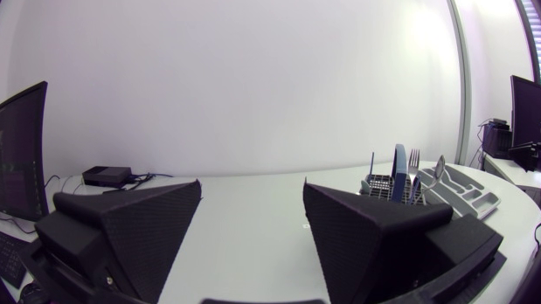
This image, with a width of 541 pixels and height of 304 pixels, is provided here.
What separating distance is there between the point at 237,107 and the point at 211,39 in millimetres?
298

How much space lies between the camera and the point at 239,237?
1.424 ft

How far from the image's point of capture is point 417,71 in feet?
2.617

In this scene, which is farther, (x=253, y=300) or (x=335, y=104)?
(x=335, y=104)

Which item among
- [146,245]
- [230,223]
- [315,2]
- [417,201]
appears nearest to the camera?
[146,245]

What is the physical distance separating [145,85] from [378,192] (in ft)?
2.904

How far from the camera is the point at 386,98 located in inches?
32.08

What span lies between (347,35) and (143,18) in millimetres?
920

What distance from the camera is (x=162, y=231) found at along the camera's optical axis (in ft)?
0.211

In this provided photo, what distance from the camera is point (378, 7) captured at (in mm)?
688

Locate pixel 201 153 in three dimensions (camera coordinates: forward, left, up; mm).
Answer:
(782, 284, -8)

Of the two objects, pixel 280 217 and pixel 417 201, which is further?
pixel 280 217

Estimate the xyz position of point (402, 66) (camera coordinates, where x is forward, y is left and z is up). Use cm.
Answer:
(78.3, -68.6, 41.8)

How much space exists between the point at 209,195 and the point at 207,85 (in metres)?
0.418

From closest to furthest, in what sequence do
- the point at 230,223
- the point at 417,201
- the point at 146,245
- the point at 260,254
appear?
the point at 146,245 → the point at 417,201 → the point at 260,254 → the point at 230,223

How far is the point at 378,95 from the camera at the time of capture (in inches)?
31.78

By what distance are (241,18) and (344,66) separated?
0.479m

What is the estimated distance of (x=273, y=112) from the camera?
77.2 cm

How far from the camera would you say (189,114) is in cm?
73.7

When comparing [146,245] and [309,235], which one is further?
[309,235]

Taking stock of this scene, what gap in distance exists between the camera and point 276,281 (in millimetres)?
303

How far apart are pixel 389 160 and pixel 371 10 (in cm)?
77.0

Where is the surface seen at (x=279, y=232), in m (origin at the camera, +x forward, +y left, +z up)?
(0.450, -0.022, -0.195)
